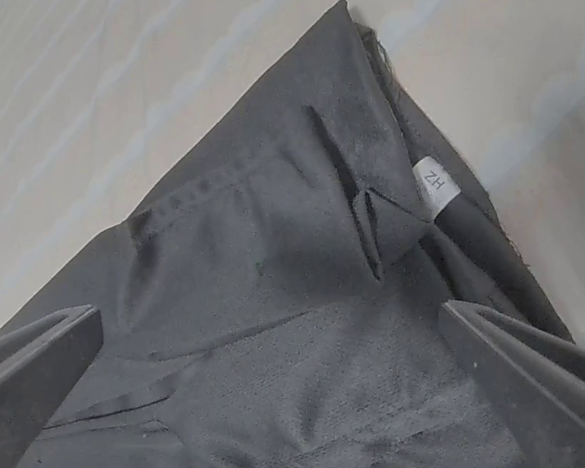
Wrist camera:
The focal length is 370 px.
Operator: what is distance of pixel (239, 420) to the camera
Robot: 17.9 centimetres
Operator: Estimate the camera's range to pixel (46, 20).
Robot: 35.6 centimetres
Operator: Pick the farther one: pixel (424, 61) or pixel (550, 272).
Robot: pixel (424, 61)
